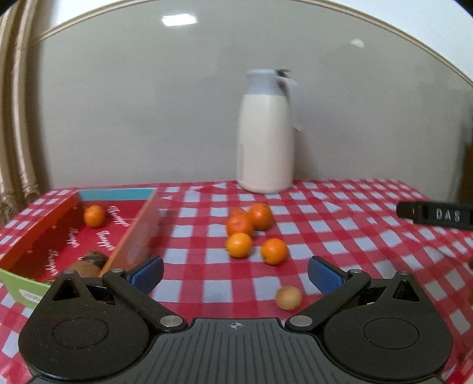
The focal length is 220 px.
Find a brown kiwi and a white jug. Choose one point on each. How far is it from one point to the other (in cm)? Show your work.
Brown kiwi: pixel (88, 265), depth ≈ 17.8 cm
White jug: pixel (265, 133), depth ≈ 41.5 cm
Offset across the image ≈ 28.5 cm
Depth offset = 41.5 − 17.8 = 23.7 cm
Distance = √(offset across the image² + depth offset²) = √(28.5² + 23.7²) = 37.1 cm
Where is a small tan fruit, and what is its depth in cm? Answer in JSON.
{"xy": [289, 297], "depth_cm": 18.9}
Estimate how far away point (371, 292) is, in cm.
7.9
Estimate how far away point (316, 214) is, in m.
0.383
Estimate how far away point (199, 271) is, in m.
0.253
